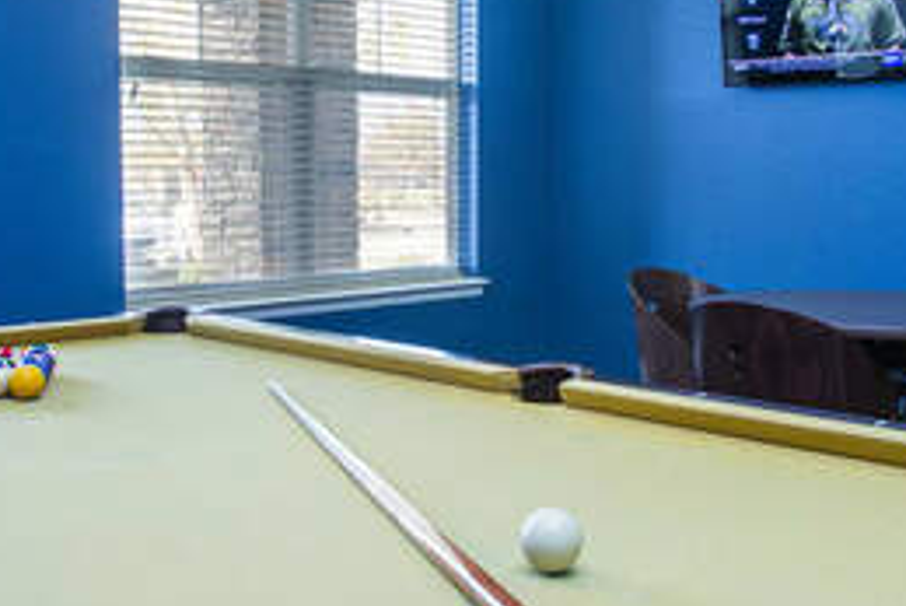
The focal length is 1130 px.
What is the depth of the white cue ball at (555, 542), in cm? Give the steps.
Edges: (551, 507), (551, 577)
Actual size: about 6.4 cm
Size in the image = 577 - 507 = 70 px
Depth = focal length * actual size / size in the image = 1130 * 6.4 / 70 = 103.3 cm
